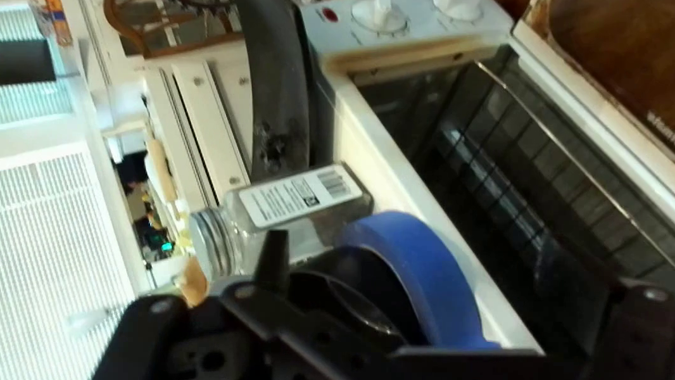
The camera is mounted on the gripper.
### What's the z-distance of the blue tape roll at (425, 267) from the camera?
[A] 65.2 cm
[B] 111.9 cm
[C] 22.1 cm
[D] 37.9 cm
[C] 22.1 cm

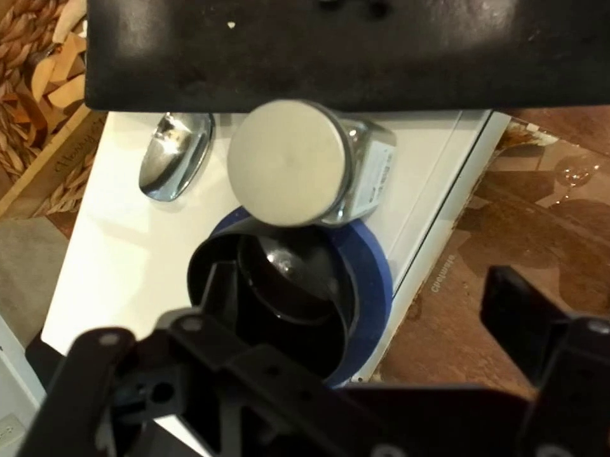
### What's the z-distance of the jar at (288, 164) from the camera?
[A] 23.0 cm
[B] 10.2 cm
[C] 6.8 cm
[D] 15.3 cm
[D] 15.3 cm

